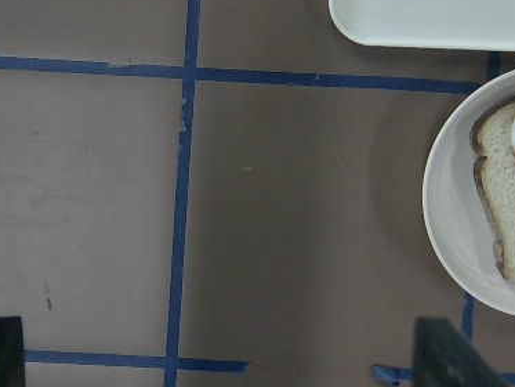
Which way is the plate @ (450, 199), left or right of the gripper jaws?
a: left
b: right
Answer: b
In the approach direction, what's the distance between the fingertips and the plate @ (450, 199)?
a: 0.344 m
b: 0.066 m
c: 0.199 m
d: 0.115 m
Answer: a
